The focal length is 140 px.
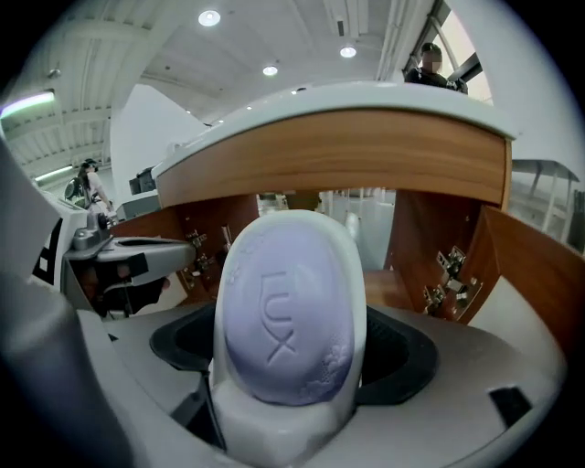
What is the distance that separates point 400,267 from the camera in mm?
339

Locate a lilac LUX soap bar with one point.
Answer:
(286, 320)

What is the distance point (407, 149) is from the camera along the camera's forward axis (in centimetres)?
8.3

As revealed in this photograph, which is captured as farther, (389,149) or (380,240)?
(380,240)

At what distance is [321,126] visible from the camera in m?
0.101

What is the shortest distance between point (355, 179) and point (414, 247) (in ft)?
0.999

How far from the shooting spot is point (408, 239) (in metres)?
0.311

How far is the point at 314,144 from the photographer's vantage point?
110 mm

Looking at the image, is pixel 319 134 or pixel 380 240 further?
pixel 380 240

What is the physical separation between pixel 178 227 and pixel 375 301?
50.3 cm

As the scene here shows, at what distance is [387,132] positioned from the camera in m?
0.084

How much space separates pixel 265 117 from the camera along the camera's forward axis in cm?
11.1

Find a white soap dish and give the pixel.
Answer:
(274, 427)

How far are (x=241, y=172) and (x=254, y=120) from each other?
5.9 centimetres

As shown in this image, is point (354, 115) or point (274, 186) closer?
point (354, 115)

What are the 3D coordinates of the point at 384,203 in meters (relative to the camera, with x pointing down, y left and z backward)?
(-0.510, -1.487, -1.899)

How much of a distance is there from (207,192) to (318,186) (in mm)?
157

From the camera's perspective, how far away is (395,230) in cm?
40.3

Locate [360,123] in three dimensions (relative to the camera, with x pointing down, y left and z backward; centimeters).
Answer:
(-9.3, -5.9, -8.9)
